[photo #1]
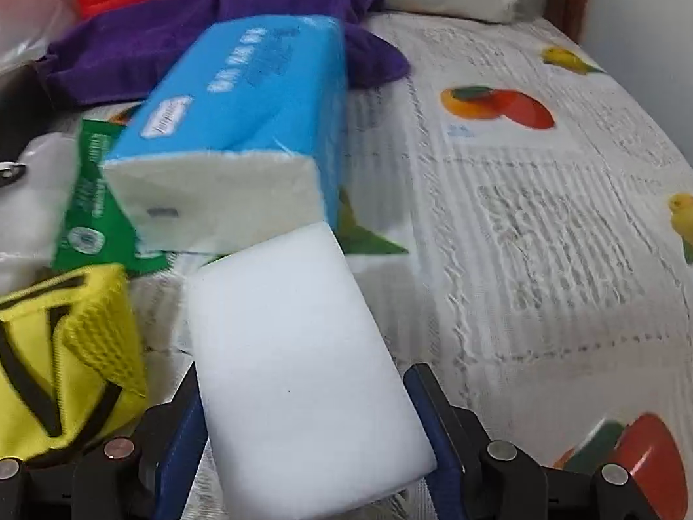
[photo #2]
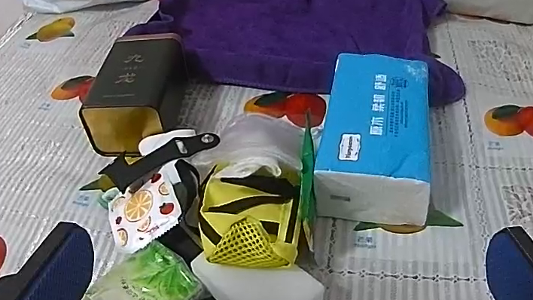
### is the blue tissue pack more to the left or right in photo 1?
Left.

